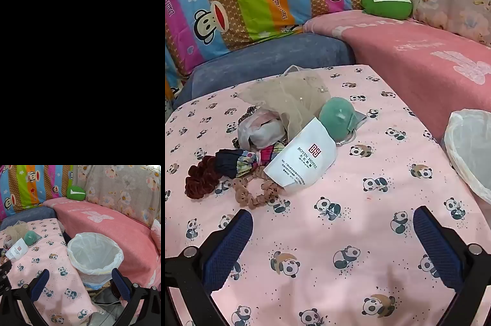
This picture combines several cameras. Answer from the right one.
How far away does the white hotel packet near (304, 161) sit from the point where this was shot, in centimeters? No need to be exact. Approx. 27 cm
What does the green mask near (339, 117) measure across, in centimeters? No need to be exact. Approx. 7 cm
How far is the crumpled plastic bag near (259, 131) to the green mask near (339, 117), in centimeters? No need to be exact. Approx. 13 cm
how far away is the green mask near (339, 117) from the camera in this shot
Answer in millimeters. Approx. 314 mm
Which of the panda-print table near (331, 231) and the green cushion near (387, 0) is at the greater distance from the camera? The green cushion
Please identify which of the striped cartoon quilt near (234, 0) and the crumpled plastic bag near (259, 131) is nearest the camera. The crumpled plastic bag
